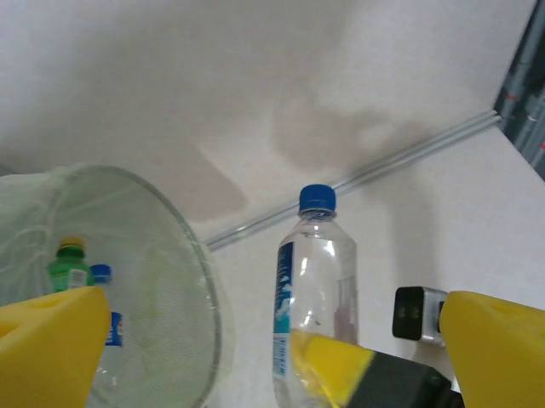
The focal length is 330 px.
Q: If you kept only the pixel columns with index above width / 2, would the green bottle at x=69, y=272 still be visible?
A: no
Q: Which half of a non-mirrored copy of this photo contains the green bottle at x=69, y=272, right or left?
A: left
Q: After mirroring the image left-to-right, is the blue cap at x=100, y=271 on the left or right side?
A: right
